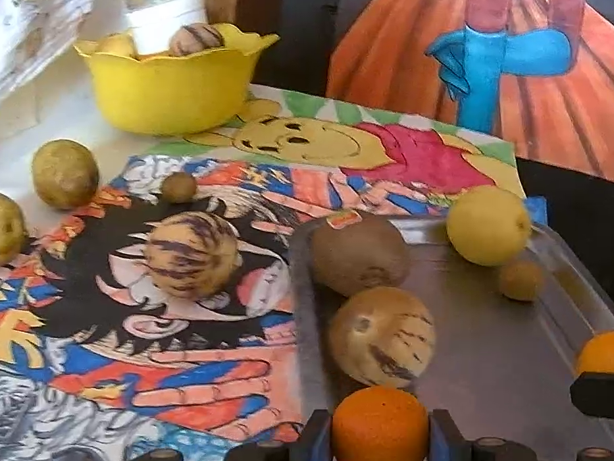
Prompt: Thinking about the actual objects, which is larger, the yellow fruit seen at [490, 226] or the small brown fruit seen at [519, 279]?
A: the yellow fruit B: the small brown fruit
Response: A: the yellow fruit

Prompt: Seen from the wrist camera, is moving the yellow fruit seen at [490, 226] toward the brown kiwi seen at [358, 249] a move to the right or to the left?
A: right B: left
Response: B: left

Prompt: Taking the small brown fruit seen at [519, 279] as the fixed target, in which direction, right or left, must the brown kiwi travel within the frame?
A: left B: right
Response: B: right

